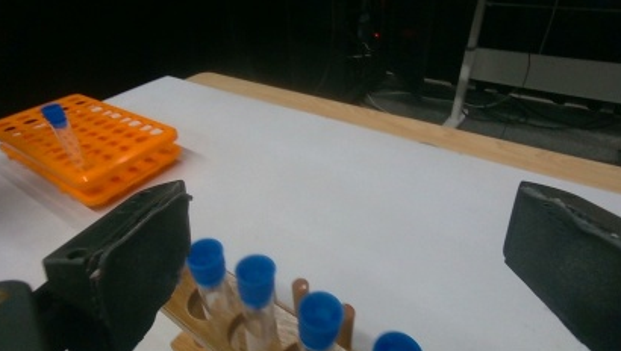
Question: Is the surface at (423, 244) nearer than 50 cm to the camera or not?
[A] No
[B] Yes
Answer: B

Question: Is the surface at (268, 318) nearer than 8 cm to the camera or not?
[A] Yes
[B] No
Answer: B

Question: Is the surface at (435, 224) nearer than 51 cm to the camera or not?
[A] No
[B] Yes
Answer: B

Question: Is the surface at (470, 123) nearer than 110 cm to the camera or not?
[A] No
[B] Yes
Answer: A

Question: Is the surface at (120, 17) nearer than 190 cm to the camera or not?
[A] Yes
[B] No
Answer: A

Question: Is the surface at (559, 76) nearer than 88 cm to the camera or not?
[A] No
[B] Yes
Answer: A

